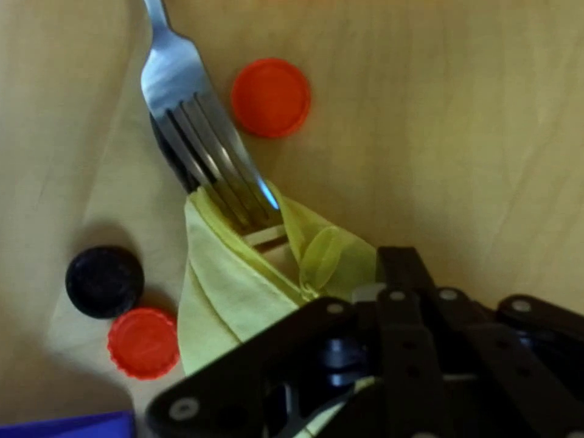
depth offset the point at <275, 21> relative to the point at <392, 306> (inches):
2.5
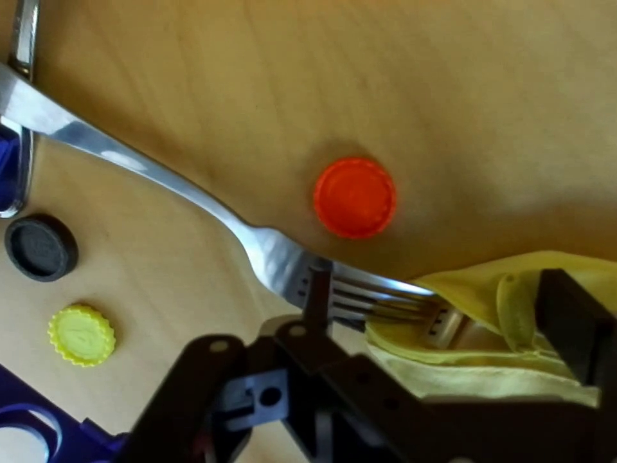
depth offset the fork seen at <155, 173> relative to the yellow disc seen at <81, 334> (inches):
-1.6
